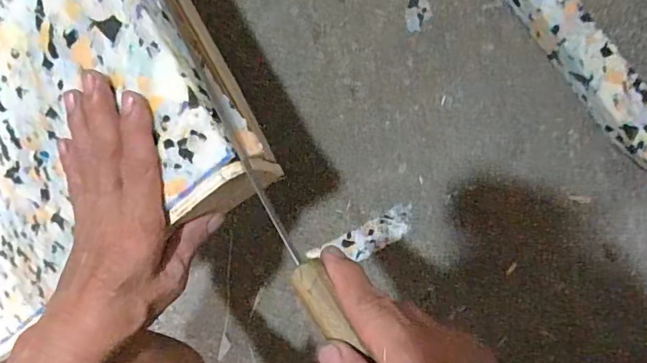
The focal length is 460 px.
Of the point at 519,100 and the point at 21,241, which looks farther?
the point at 519,100

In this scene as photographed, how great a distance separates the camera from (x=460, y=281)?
54.1 centimetres

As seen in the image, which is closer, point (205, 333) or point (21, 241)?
point (21, 241)

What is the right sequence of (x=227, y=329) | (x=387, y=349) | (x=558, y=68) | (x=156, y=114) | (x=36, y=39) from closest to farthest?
(x=387, y=349) < (x=156, y=114) < (x=36, y=39) < (x=558, y=68) < (x=227, y=329)

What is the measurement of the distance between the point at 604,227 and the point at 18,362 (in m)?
0.557

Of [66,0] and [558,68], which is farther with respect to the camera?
[558,68]

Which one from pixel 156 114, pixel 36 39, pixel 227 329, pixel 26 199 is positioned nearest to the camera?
pixel 156 114

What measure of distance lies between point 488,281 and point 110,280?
1.371 ft

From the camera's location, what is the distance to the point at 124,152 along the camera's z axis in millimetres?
278

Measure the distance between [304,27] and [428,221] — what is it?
10.99 inches

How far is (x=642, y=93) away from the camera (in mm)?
475

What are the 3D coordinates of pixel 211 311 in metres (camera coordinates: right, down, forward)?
(-0.143, 0.166, 0.587)

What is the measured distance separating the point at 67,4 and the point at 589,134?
517 mm

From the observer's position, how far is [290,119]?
22.26 inches

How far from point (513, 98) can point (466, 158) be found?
0.086m

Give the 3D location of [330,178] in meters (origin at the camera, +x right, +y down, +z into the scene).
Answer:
(0.008, -0.003, 0.563)

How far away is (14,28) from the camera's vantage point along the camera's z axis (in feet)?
1.113

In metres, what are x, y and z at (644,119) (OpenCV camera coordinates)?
(0.337, -0.065, 0.477)

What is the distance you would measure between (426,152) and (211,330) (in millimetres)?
350

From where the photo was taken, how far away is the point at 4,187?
1.320 feet

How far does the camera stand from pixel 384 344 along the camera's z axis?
20.0cm

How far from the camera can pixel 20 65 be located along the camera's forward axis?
0.348 m

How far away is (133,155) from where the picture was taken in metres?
0.277
